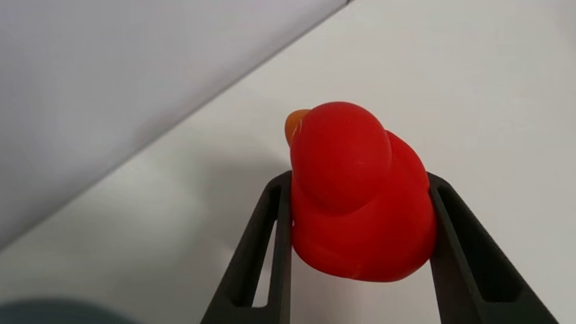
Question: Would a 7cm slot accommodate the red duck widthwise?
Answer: Yes.

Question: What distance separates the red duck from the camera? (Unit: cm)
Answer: Maybe 9.8cm.

